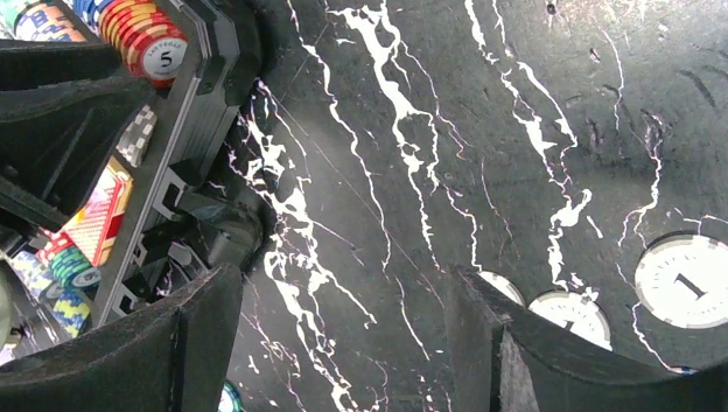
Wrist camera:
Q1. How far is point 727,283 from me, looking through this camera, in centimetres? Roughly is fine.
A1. 20 cm.

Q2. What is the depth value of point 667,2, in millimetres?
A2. 187 mm.

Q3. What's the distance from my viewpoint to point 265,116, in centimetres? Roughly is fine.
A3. 31 cm.

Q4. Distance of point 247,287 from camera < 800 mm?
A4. Yes.

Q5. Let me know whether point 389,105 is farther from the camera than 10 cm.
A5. Yes.

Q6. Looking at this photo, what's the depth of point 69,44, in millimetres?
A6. 243 mm.

